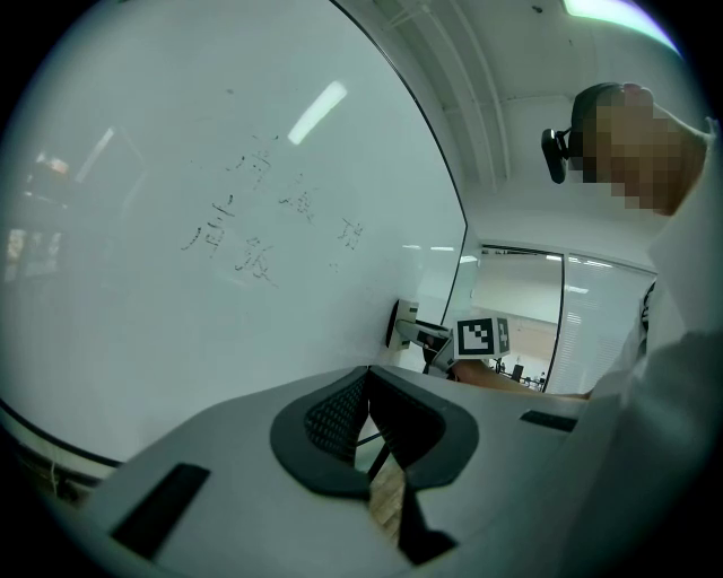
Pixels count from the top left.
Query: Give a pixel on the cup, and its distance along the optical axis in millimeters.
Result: I'd need a view that shows the cup, and this one doesn't.
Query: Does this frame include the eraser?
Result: yes
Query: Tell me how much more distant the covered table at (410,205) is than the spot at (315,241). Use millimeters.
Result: There isn't a covered table in this view.
